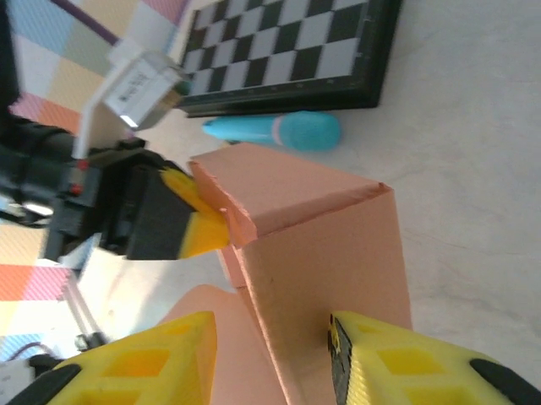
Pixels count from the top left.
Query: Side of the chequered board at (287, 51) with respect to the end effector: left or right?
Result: Right.
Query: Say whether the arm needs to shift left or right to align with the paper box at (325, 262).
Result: Right.
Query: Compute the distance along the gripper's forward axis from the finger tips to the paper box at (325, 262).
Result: 1.1 centimetres.
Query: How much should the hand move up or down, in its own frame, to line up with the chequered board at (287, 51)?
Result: Up 6.2 centimetres.
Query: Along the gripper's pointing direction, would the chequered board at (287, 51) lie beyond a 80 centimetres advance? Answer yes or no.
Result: No.
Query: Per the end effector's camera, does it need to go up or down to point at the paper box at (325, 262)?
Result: Up.
